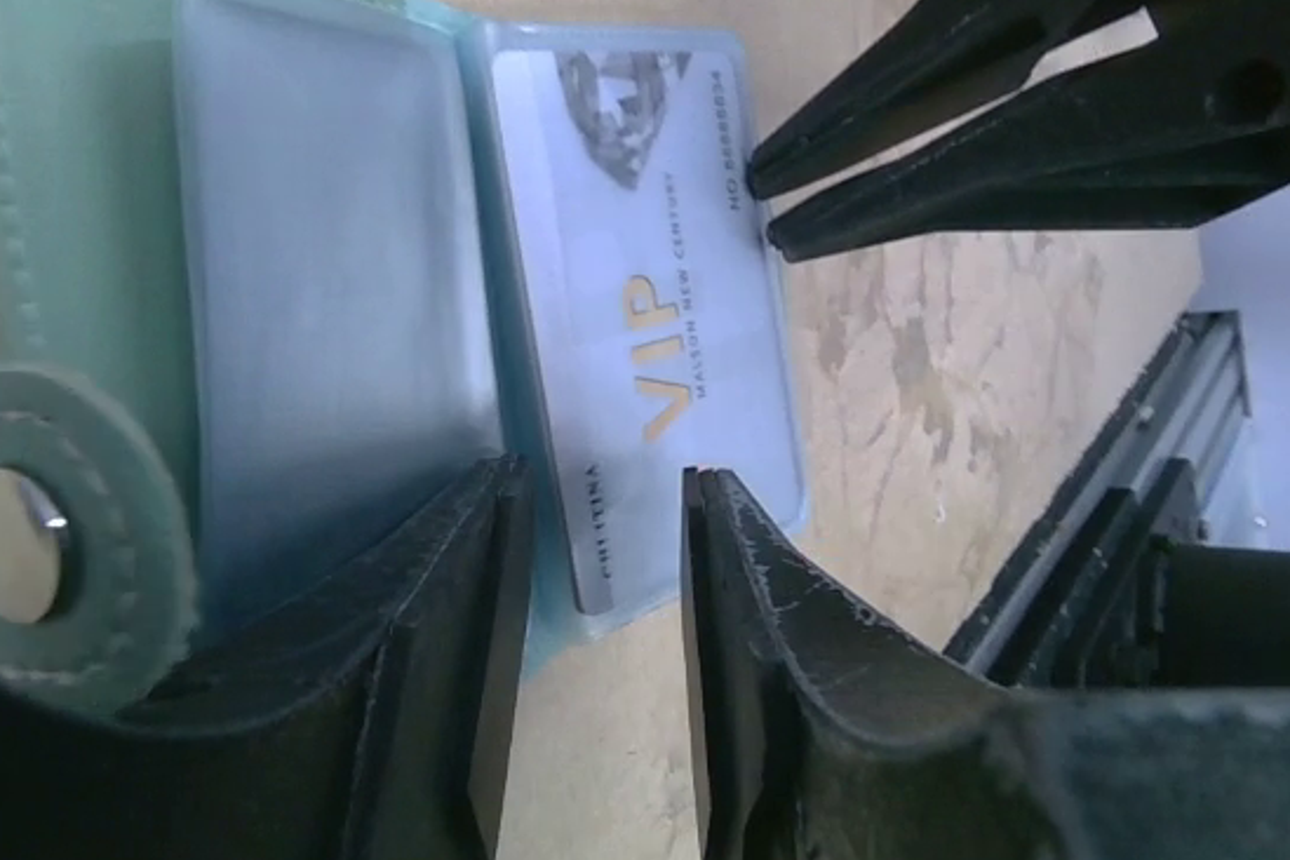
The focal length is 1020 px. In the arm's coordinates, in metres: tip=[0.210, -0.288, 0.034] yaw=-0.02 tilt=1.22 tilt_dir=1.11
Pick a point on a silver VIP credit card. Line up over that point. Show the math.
Silver VIP credit card: pixel (652, 294)
Spot straight below the gripper: (575, 484)
Gap right in the image ~ 0.013 m
Gap up in the image ~ 0.030 m
Image right, in the arm's axes = (cos(yaw), sin(yaw)) = (cos(-0.02), sin(-0.02)) = (1.000, -0.020)
Image up, in the arm's axes = (-sin(yaw), cos(yaw)) = (0.020, 1.000)
Move = gap right * image right + gap up * image up = 0.013 * (1.000, -0.020) + 0.030 * (0.020, 1.000) = (0.014, 0.030) m
New position = tip + move = (0.210, -0.288) + (0.014, 0.030) = (0.224, -0.258) m
Distance to move = sqrt(0.014**2 + 0.030**2) = 0.033 m
Already lined up (within 0.02 m)? 0.033 >= 0.02, so no
